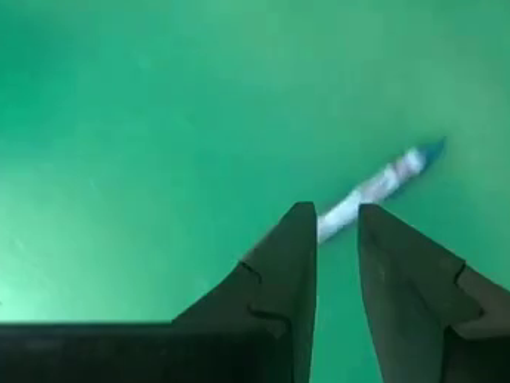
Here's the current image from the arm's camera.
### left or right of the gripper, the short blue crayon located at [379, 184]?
Right

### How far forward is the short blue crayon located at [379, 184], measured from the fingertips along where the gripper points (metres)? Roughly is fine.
0.08 m

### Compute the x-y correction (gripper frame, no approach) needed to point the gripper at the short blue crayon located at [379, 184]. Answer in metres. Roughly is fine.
Right by 0.02 m; down by 0.03 m

